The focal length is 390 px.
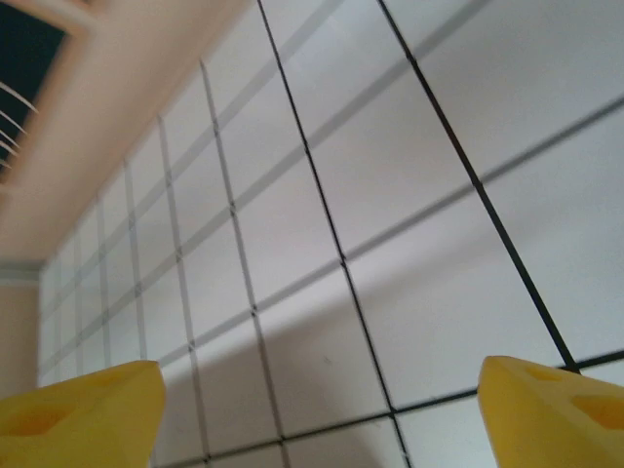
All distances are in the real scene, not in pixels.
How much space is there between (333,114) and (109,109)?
370mm

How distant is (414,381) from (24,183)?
65.4 centimetres

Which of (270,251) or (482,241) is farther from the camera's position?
(270,251)

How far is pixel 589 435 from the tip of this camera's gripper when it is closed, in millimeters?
53

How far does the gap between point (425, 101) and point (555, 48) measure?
0.232ft

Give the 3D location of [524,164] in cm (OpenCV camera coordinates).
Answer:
(10.9, -3.8, 19.6)

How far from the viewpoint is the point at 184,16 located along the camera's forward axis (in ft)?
1.395

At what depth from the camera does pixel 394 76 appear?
25.8cm

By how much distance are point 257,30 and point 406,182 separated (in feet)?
0.792

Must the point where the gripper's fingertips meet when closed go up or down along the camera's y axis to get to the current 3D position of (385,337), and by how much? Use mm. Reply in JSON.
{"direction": "down", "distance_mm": 27}

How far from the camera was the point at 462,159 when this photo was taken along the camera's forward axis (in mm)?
219

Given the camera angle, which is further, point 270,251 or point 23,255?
point 23,255

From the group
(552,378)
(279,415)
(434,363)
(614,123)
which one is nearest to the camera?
(552,378)

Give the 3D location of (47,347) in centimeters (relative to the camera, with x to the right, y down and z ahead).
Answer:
(-47.3, 19.6, 68.2)

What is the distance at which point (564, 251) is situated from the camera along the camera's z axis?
0.179 meters

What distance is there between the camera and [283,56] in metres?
0.342

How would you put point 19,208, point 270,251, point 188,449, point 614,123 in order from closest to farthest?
point 614,123 → point 270,251 → point 188,449 → point 19,208

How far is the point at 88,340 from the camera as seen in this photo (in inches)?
21.93

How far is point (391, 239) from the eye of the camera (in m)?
0.243

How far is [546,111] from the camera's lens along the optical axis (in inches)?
7.58

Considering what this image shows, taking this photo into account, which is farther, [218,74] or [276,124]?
[218,74]

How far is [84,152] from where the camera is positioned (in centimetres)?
56.8

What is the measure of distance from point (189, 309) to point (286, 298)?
0.454 ft

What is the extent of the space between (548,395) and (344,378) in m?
0.195

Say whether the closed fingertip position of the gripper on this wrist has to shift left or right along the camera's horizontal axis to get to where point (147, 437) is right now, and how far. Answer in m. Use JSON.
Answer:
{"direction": "left", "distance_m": 0.039}

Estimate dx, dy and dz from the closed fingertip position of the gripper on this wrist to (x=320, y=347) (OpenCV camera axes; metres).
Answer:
(0.004, 0.042, 0.176)

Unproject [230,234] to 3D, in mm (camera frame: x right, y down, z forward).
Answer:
(-75, -3, 357)
